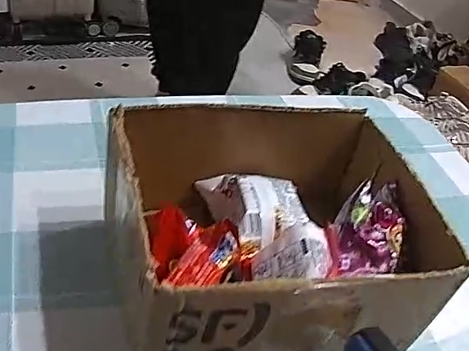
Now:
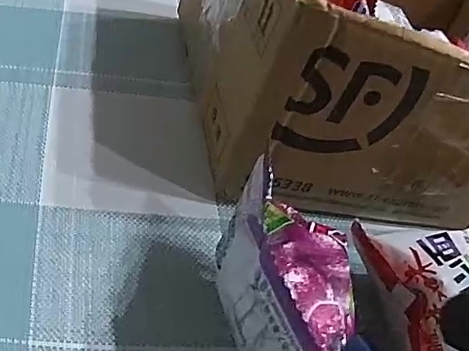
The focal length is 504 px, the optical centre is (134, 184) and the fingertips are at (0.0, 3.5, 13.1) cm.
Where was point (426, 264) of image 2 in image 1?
out of view
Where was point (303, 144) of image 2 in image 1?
out of view
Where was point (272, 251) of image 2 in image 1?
out of view
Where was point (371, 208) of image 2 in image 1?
out of view
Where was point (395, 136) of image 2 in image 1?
[261, 337]
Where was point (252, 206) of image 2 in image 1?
out of view
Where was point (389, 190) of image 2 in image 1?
out of view
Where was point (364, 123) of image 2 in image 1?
[231, 337]
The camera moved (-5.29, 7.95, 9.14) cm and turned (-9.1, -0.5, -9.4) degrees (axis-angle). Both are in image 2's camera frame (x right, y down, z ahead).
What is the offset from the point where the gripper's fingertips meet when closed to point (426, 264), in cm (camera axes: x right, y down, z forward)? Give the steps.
Same point in image 1: out of view, so can't triangulate
Estimated depth ~ 19.0 cm
Right of the camera ~ 12.7 cm
Down from the camera ~ 3.5 cm
From the fingertips = (right, down, depth) - fingertips = (12.7, 3.5, 19.0) - (0.0, 3.5, 13.1) = (12.7, 0.0, 5.9) cm
Between the fingers? no
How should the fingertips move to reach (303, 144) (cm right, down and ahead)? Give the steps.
Same point in image 1: out of view, so can't triangulate
Estimated depth ~ 21.4 cm
Right of the camera ~ 7.4 cm
Down from the camera ~ -1.8 cm
From the fingertips = (right, down, depth) - fingertips = (7.4, -1.8, 21.4) - (0.0, 3.5, 13.1) = (7.4, -5.3, 8.3) cm
Between the fingers? no
